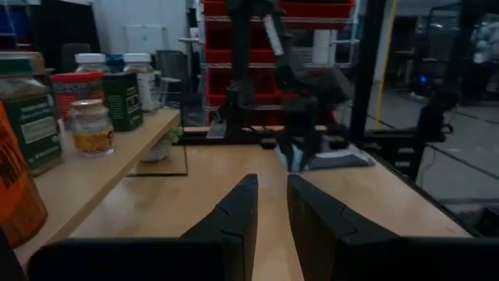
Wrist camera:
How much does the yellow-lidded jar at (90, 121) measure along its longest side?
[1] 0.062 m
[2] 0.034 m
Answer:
[1]
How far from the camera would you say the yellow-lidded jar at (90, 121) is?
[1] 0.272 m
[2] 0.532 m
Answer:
[1]
